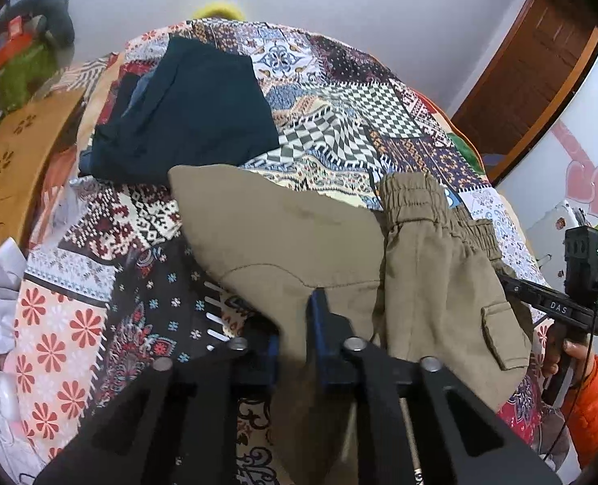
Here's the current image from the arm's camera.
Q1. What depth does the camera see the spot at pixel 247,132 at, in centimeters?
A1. Around 29.3 centimeters.

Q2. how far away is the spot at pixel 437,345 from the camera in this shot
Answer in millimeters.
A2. 113 millimeters.

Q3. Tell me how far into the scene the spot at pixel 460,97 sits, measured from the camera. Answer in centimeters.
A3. 166.2 centimeters.

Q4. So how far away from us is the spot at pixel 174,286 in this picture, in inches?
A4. The camera is 5.8 inches from the spot at pixel 174,286.

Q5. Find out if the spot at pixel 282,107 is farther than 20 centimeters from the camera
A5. yes

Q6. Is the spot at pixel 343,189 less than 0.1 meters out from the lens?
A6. no

